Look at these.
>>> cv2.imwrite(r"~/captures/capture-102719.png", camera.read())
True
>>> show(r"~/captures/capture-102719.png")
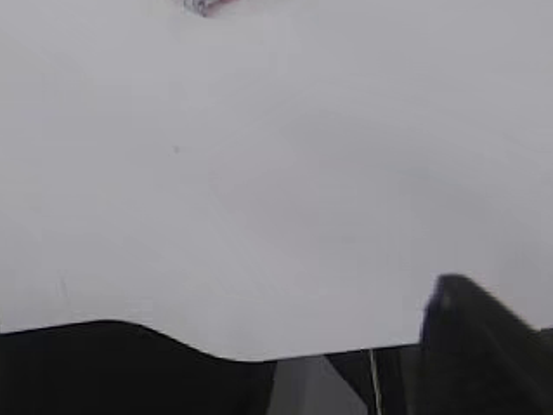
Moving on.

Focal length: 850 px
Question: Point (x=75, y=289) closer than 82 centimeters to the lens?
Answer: Yes.

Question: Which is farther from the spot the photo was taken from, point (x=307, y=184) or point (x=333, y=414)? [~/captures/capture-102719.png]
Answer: Point (x=333, y=414).

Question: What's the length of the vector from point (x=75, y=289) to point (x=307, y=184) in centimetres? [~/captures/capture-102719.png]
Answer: 10.4 centimeters.

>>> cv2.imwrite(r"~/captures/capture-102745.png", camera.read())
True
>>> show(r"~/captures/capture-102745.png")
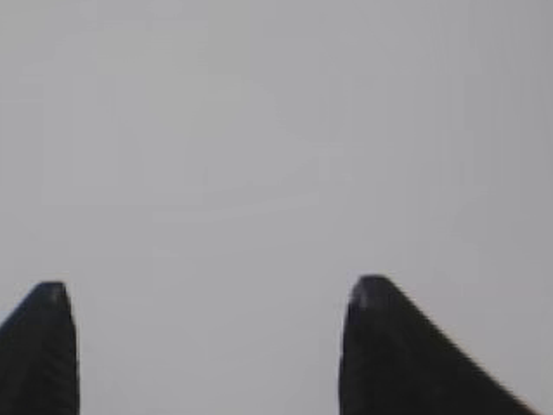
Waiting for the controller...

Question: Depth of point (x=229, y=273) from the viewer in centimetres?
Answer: 37.3 centimeters.

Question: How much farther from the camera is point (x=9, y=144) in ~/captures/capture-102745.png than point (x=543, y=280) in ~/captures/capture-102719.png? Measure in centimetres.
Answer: 8.9 centimeters.

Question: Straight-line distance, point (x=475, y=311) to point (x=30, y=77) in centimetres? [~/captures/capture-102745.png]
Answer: 24.8 centimeters.

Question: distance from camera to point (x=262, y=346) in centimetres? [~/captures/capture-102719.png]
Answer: 34.2 centimeters.

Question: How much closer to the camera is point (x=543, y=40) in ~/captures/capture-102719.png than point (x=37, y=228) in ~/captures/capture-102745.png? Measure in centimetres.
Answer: 8.1 centimeters.

